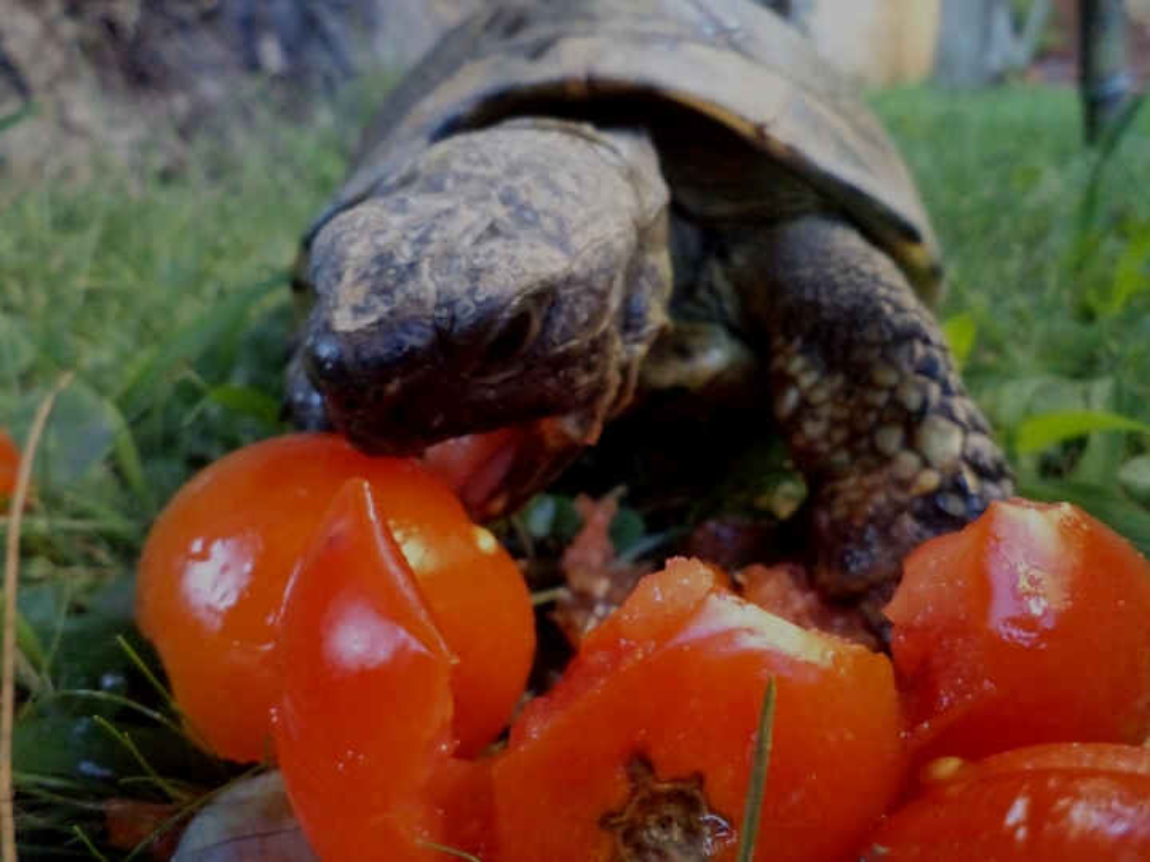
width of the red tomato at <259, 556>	4.3 cm
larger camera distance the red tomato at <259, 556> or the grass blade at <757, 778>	the red tomato
